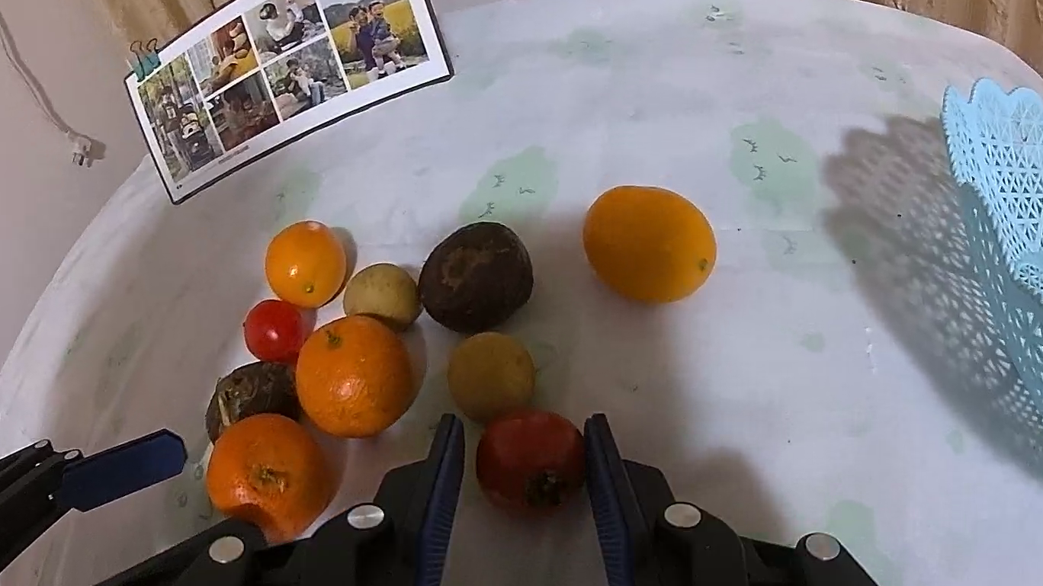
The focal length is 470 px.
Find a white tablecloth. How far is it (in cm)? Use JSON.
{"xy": [678, 118], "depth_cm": 21.9}
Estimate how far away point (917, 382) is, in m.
0.10
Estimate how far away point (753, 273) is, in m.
0.15
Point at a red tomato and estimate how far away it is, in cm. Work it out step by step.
Location: (531, 469)
Edges: (530, 408), (530, 506)
Apparent size = 506 − 408 = 98 px
Actual size ≈ 2.4 cm
Depth = focal length × actual size / apparent size = 470 × 2.4 / 98 = 11.5 cm
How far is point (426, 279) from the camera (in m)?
0.16
